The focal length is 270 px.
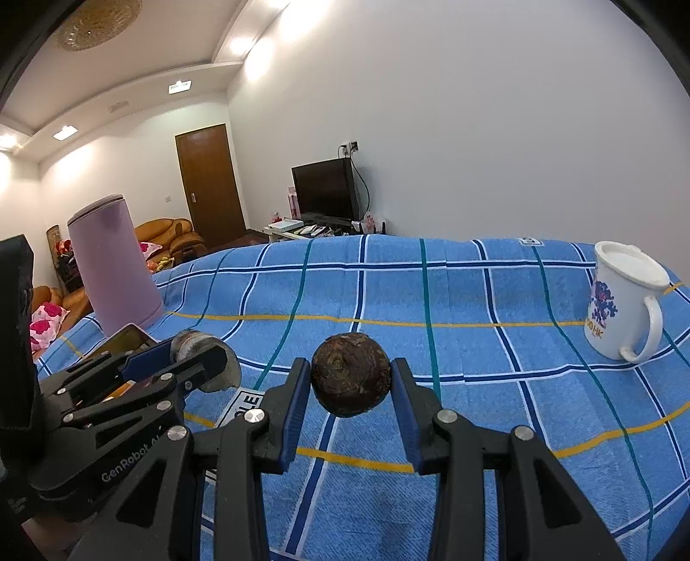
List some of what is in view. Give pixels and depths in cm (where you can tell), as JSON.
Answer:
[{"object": "round dark brown fruit", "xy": [350, 373], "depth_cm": 11.2}, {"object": "white mug", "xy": [621, 302]}]

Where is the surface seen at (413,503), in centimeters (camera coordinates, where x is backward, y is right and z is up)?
(-11.6, 3.8, -12.0)

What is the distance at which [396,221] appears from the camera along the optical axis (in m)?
1.628

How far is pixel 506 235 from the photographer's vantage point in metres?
1.079

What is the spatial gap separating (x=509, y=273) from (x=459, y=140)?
1.137 meters

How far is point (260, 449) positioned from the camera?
0.064 m

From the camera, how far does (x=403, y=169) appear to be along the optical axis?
4.617 feet

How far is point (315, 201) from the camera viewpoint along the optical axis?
6.594 feet

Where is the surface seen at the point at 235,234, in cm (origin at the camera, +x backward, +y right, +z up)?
(-417.4, -192.6, 108.7)

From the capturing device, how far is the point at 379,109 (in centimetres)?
131.9

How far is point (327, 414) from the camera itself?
0.185 metres

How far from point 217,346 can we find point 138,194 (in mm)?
4468

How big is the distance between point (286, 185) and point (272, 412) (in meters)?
2.850

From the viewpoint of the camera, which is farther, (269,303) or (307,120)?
(307,120)

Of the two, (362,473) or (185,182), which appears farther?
(185,182)

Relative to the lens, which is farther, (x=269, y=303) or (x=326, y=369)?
(x=269, y=303)

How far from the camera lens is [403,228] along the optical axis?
63.08 inches

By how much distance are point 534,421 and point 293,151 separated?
8.743ft
